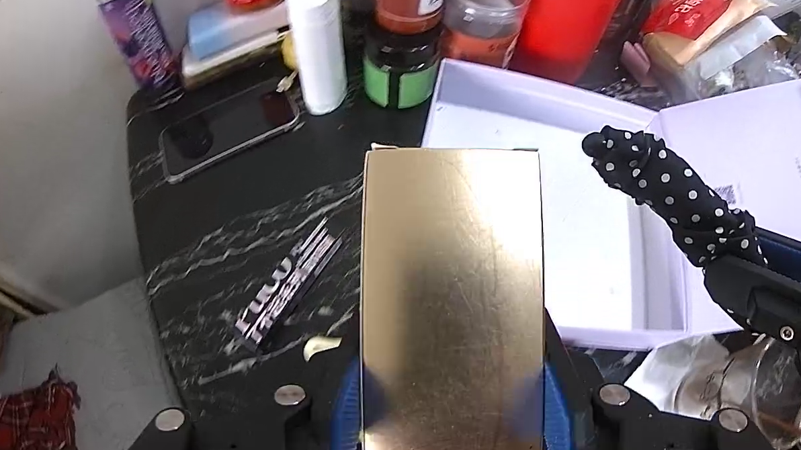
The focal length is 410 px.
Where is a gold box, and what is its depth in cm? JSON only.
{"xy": [450, 283], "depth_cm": 9.3}
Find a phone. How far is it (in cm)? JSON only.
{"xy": [256, 113], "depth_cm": 37.1}
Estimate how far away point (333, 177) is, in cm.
35.5
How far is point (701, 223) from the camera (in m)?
0.13
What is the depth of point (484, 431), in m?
0.09
